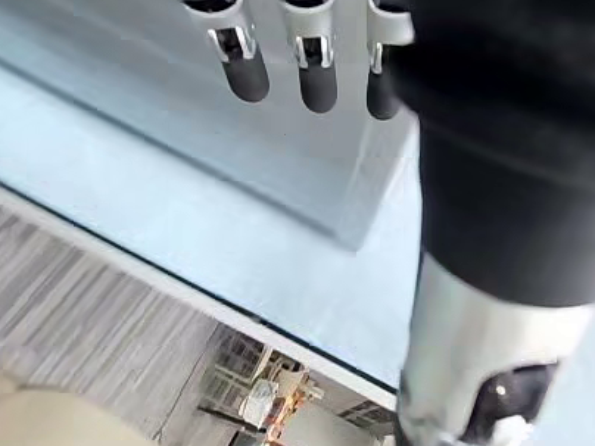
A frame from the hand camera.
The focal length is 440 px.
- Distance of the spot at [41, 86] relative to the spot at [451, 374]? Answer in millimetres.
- Looks like 520 mm.
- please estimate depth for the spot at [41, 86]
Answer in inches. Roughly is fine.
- The spot at [41, 86] sits about 19 in away.
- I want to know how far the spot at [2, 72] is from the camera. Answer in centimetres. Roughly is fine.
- The camera is 49 cm from the spot at [2, 72].
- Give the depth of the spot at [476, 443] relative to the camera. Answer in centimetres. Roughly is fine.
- It's roughly 9 cm from the lens.
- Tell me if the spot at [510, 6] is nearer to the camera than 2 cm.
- no
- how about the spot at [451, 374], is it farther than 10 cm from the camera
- no
